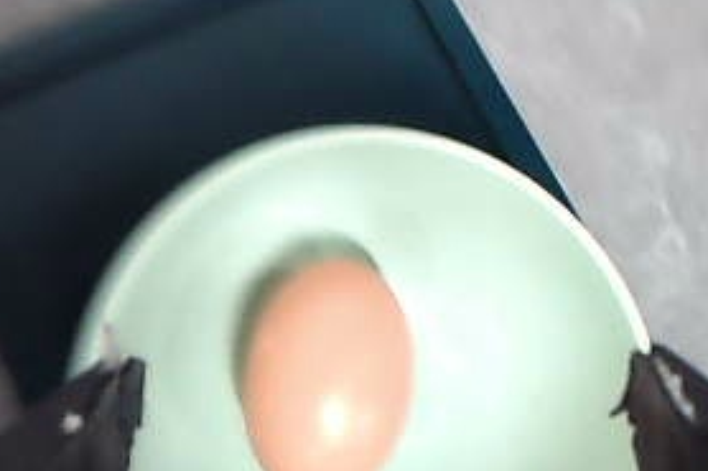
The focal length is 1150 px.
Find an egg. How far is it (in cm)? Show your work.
Position in the image: (327, 375)
Edges: (240, 379), (411, 379)
Size in the image = 411 - 240 = 171 px
Physical size ≈ 4.5 cm
Distance from the camera = focal length * physical size / size in the image = 1150 * 4.5 / 171 = 30.3 cm
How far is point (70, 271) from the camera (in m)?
0.324
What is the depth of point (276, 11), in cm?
35.9
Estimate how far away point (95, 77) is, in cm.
34.3
